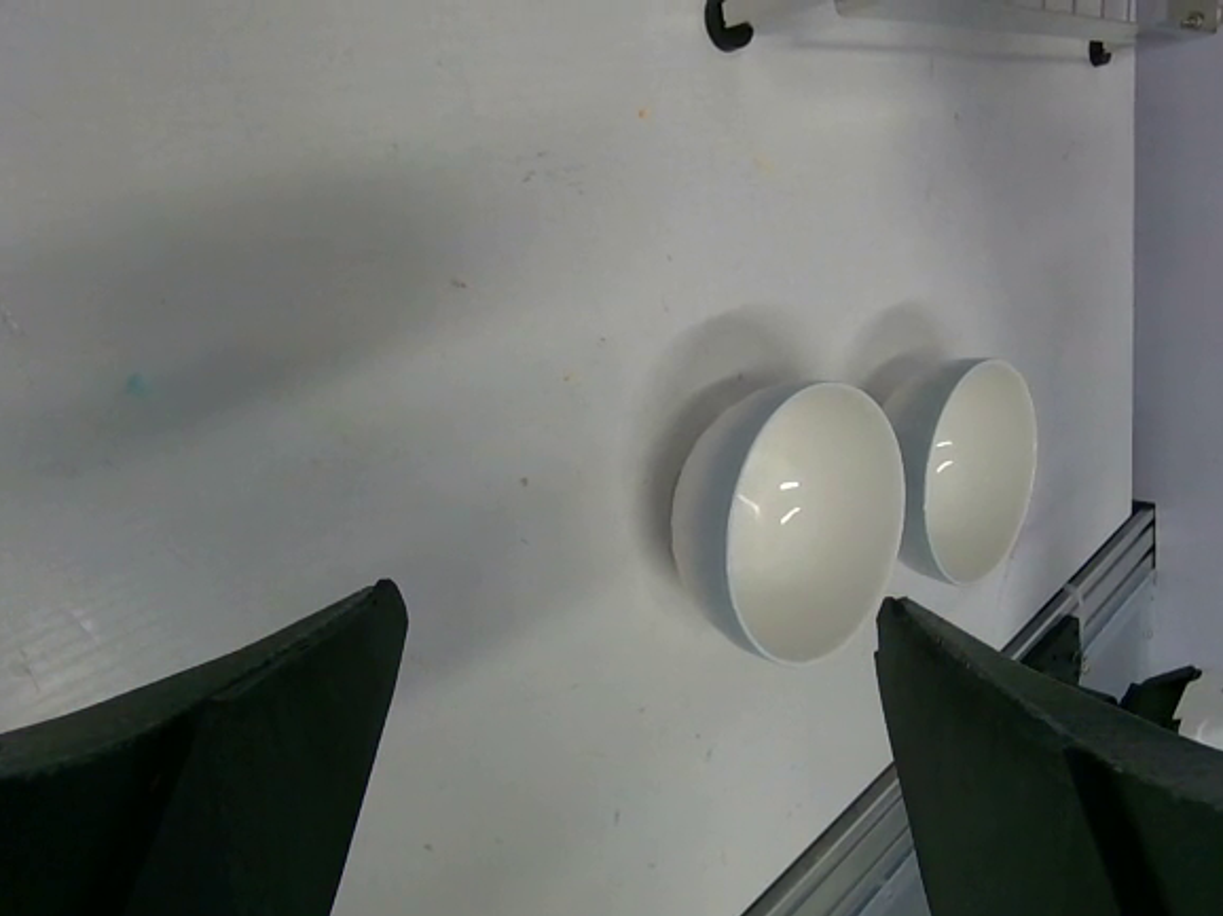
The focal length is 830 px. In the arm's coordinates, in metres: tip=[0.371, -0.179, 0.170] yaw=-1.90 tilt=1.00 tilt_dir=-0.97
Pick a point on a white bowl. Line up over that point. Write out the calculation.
White bowl: pixel (788, 502)
Going straight down, the gripper lands at: (321, 515)
Offset right in the image ≈ 0.218 m
Offset up in the image ≈ -0.011 m
Image right, in the arm's axes = (cos(yaw), sin(yaw)) = (cos(-1.90), sin(-1.90)) = (-0.323, -0.946)
Image up, in the arm's axes = (-sin(yaw), cos(yaw)) = (0.946, -0.323)
Move = offset right × image right + offset up × image up = 0.218 × (-0.323, -0.946) + (-0.011) × (0.946, -0.323) = (-0.081, -0.203) m
Goal = tip + move = (0.371, -0.179) + (-0.081, -0.203) = (0.290, -0.382) m
Length of the move = √((-0.081)² + (-0.203)²) = 0.219 m
Lined up before the move (within 0.02 m)? 0.219 ≥ 0.02, so no
